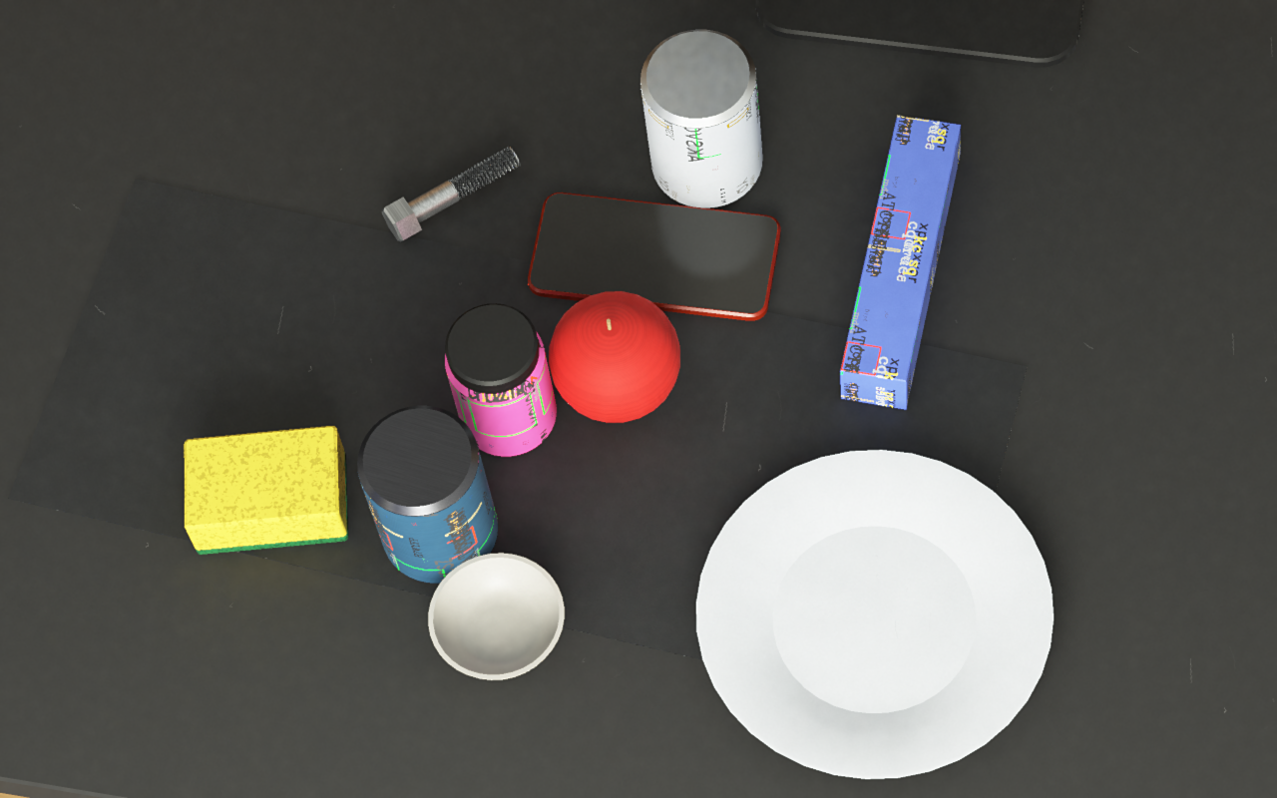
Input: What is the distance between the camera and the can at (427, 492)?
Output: 1.92 m
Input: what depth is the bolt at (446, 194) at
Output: 2.12 m
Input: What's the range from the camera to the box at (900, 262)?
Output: 2.05 m
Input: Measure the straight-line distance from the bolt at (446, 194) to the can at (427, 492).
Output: 0.28 m
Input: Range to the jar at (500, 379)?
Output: 1.96 m
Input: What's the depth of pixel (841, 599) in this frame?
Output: 1.98 m
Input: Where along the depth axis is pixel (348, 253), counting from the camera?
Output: 2.13 m
